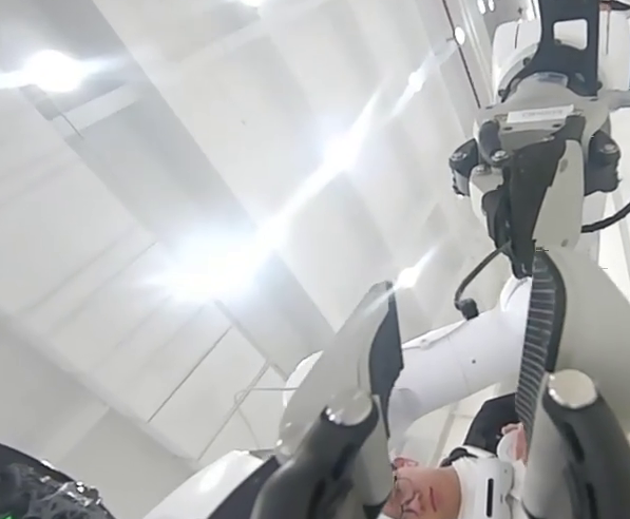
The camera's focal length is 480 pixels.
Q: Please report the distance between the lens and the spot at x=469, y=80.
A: About 5691 mm.
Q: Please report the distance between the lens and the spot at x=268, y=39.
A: About 4157 mm.
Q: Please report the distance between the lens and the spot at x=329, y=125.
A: About 4435 mm.
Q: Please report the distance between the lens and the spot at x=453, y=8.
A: About 5559 mm.
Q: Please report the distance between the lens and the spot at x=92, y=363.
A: About 3157 mm.
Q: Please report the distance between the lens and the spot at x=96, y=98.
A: About 3465 mm.
